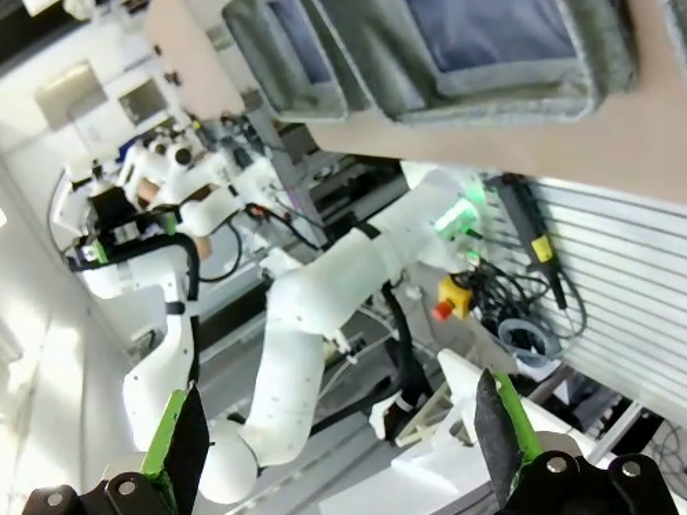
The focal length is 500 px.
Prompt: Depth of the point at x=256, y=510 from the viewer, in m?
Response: 3.791

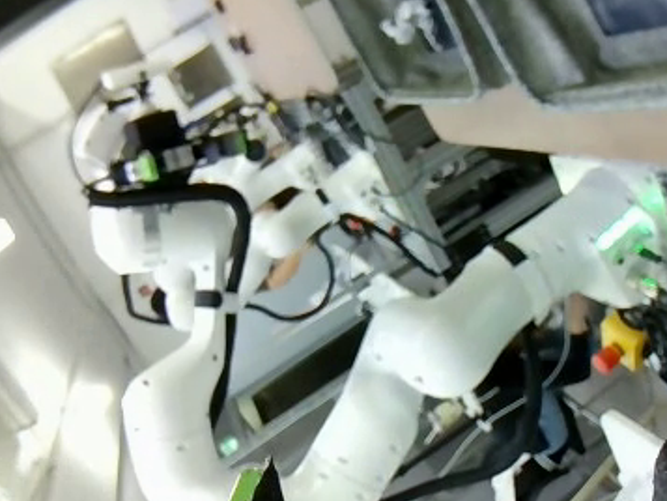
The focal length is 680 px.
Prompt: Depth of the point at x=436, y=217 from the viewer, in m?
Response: 2.121

